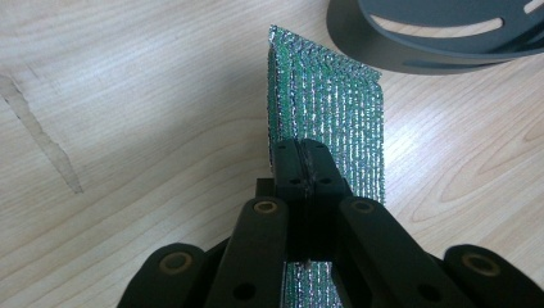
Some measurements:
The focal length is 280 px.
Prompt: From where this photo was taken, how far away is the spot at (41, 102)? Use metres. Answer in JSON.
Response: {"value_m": 0.155}

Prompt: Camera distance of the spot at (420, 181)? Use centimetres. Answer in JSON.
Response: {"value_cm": 20.2}

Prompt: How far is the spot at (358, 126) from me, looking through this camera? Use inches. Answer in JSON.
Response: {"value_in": 6.1}

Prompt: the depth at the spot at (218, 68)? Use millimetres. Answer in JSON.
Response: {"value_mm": 173}

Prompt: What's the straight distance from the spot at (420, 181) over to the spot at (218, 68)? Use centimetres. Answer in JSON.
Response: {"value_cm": 16.1}

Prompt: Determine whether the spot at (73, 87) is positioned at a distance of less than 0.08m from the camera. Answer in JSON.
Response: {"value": false}

